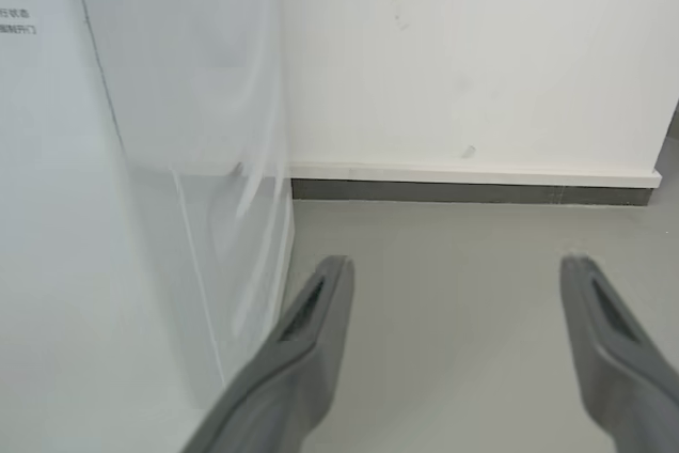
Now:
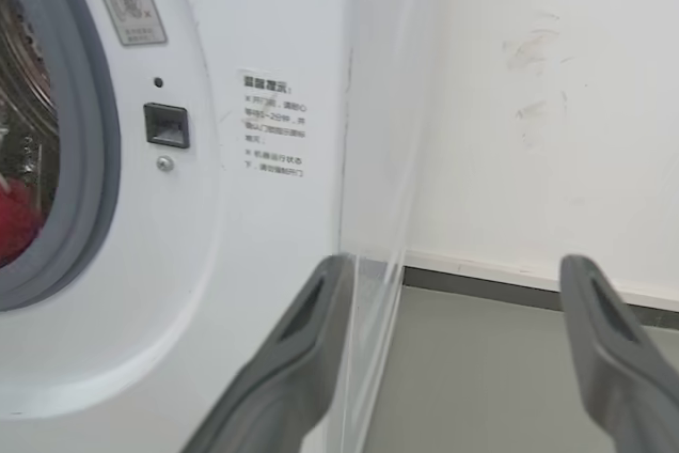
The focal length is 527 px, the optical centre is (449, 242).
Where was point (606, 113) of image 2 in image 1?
out of view
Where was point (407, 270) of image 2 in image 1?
[294, 183]
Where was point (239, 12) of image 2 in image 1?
out of view
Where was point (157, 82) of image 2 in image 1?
out of view
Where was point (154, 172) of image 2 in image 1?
out of view
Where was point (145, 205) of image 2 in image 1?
out of view
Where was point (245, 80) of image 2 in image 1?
out of view
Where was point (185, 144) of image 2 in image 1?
out of view
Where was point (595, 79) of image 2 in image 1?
out of view
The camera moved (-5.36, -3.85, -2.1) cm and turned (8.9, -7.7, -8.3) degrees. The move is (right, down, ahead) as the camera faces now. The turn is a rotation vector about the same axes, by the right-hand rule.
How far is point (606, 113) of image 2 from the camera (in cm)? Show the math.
In image 1: out of view, so can't triangulate
Depth by eye ≈ 84.2 cm
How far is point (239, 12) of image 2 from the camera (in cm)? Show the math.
In image 1: out of view, so can't triangulate
Depth by eye ≈ 22.9 cm
